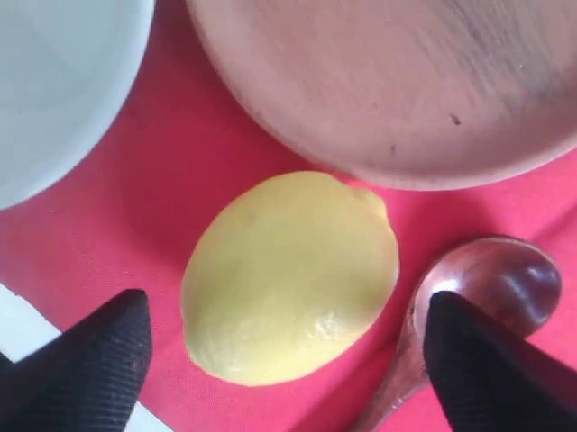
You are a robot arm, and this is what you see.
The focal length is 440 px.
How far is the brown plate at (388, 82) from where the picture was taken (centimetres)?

14.3

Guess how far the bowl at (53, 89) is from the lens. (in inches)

5.9

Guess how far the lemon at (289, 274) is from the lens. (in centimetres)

11.6

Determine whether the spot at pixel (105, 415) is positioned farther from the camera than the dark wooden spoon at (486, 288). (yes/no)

no

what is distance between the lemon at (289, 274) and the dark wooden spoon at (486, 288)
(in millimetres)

72

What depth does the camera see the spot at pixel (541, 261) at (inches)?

5.6

